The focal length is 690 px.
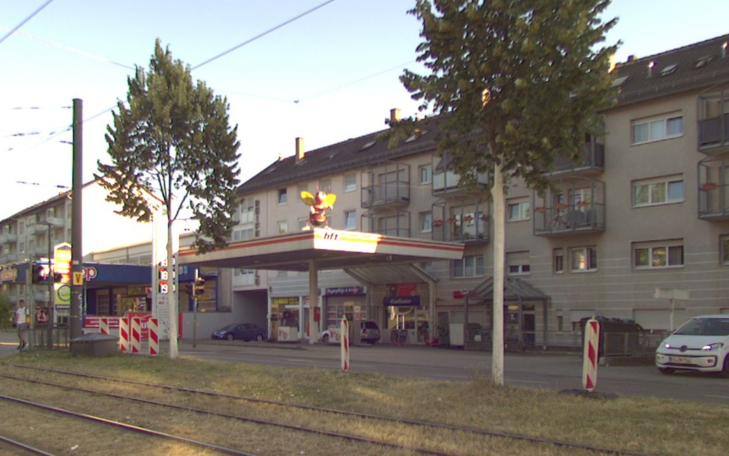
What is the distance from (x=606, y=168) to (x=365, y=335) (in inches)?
635

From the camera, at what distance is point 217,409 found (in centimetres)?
1015

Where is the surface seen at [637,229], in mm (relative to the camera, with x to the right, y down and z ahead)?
(12924, 197, 35471)

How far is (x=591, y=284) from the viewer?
36652 mm

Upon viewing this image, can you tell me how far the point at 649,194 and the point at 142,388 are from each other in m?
29.1

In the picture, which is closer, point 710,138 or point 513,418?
point 513,418

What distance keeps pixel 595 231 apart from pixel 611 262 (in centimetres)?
169

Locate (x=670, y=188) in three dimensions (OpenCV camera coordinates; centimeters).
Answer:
(1419, -169, 3514)

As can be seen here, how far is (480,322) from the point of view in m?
41.1

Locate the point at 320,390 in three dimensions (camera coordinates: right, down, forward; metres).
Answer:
(-0.78, 2.81, 12.17)

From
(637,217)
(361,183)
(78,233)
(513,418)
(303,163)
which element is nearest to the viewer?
(513,418)

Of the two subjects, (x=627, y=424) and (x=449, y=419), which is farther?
(x=449, y=419)

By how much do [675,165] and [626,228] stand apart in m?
3.45

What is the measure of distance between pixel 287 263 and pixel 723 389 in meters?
27.7

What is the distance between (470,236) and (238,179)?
26.1 metres

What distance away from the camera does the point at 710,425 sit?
27.8 ft

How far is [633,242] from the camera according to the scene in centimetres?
3569

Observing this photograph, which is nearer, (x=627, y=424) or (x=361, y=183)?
(x=627, y=424)

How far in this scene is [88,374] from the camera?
1586 cm

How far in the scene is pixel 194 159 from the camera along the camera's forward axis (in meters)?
17.1

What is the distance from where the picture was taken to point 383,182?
47279mm

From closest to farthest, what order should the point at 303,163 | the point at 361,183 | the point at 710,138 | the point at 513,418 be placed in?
the point at 513,418 < the point at 710,138 < the point at 361,183 < the point at 303,163

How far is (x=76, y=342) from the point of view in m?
19.9
